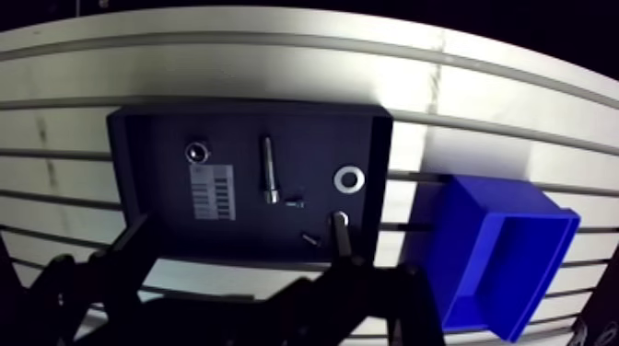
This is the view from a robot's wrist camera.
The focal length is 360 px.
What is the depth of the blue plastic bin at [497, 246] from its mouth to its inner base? approx. 0.072 meters
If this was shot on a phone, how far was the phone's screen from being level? approx. 24°
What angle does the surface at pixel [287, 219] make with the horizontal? approx. 0°
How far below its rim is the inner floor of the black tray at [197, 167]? approx. 0.023 meters
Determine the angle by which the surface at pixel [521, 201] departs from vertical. approx. 5°
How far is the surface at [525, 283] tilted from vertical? approx. 8°
